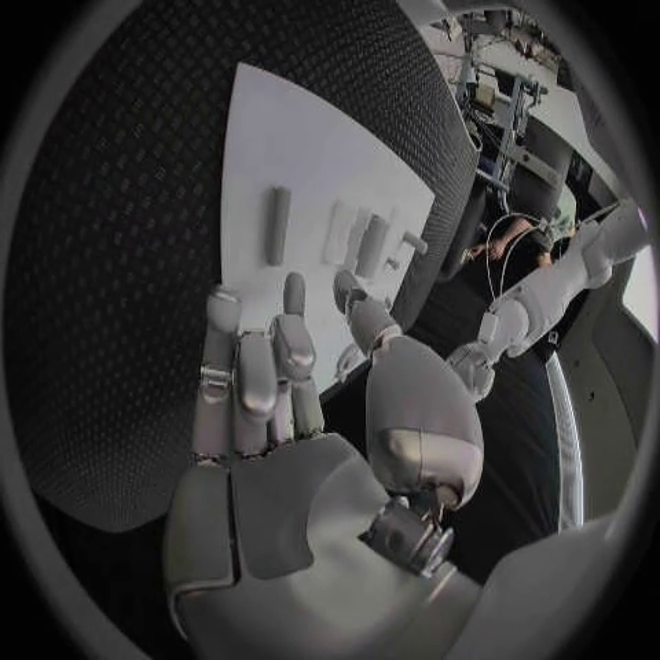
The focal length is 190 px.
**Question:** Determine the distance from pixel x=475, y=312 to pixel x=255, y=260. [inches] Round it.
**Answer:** About 109 in.

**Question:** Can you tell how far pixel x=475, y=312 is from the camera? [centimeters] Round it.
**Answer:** About 198 cm.

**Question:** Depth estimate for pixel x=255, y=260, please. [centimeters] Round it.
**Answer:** About 14 cm.

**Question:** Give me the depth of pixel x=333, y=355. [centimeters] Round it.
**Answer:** About 34 cm.

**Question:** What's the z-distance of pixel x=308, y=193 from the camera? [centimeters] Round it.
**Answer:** About 14 cm.

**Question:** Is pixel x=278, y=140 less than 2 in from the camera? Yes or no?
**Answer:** No.

